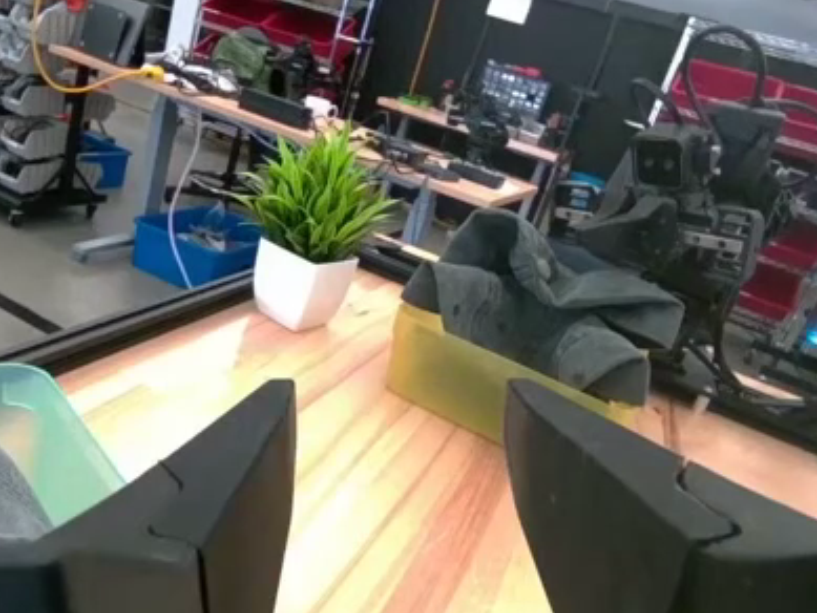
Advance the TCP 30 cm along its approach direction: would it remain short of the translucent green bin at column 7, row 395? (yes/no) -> no
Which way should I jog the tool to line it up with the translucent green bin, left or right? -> left
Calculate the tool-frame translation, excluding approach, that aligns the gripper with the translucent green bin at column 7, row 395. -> left: 16.2 cm, then down: 9.1 cm
